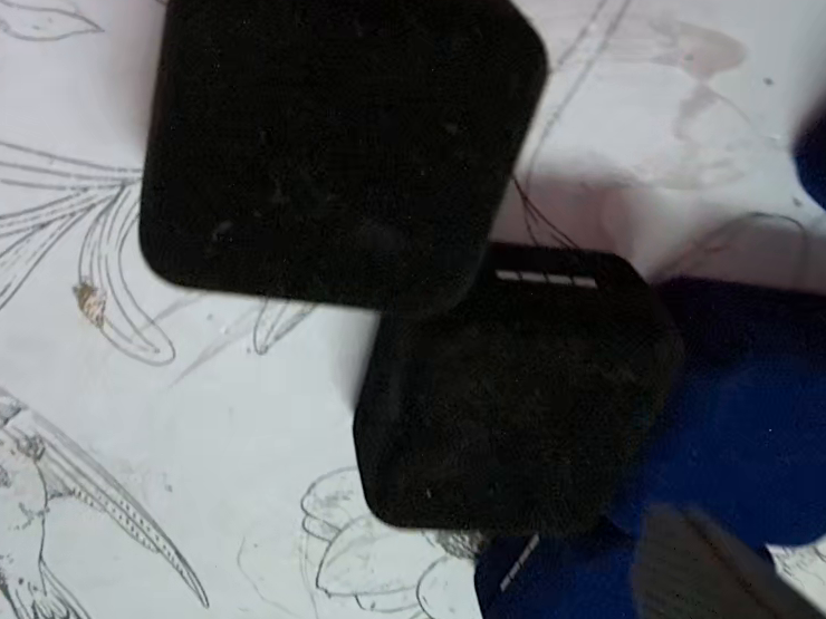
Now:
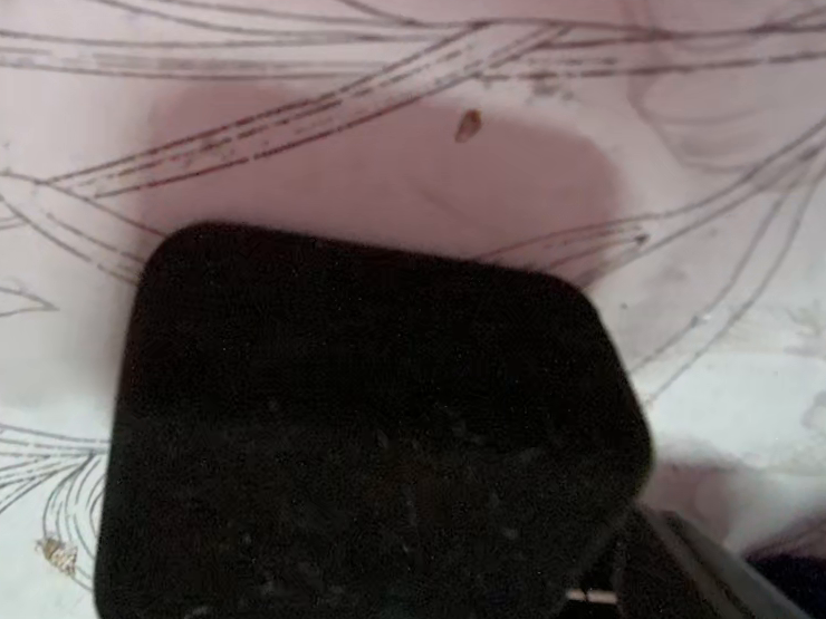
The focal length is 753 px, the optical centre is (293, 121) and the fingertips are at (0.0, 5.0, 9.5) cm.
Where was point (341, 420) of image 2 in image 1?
[328, 11]
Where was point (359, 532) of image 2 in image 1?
[344, 131]
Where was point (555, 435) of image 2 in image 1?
[477, 28]
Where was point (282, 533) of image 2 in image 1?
[287, 130]
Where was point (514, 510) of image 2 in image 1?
[452, 102]
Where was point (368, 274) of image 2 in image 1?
out of view
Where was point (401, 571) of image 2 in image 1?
[376, 175]
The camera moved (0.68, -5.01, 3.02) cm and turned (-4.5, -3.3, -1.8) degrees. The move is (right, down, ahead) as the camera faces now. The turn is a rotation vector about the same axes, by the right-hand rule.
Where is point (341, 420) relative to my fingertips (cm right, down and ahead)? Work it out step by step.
Match in image 1: (328, 11)
Lens distortion: small
Corrected for the turn = (328, 11) rotated by (4.5, 3.3, 1.8) degrees = (377, -49)
Disparity in y = -49 - 420 = -469 px
Pixels from centre = -49 - 121 = -170 px
Depth = (focal length · move down - pixels from centre · move ahead) / disparity = (753 · (-5.01) - (-170) · 3.02) / (-469) = (-3772.53 - (-513.4)) / (-469) = -3259.13 / (-469) = 6.9 cm
Right of the camera ≈ 0.5 cm
Down from the camera ≈ 2.6 cm
Offset = (right, down, depth) - fingertips = (0.5, 2.6, 6.9) - (0.0, 5.0, 9.5) = (0.5, -2.4, -2.6) cm
Between the fingers? no
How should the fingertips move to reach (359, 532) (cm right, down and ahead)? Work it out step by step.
Match in image 1: (344, 131)
Lens distortion: small
Corrected for the turn = (344, 131) rotated by (4.5, 3.3, 1.8) degrees = (389, 74)
Disparity in y = 74 - 532 = -458 px
Pixels from centre = 74 - 121 = -47 px
Depth = (focal length · move down - pixels from centre · move ahead) / disparity = (753 · (-5.01) - (-47) · 3.02) / (-458) = (-3772.53 - (-141.94)) / (-458) = -3630.59 / (-458) = 7.9 cm
Right of the camera ≈ 0.7 cm
Down from the camera ≈ 4.1 cm
Offset = (right, down, depth) - fingertips = (0.7, 4.1, 7.9) - (0.0, 5.0, 9.5) = (0.7, -0.9, -1.6) cm
Between the fingers? maybe
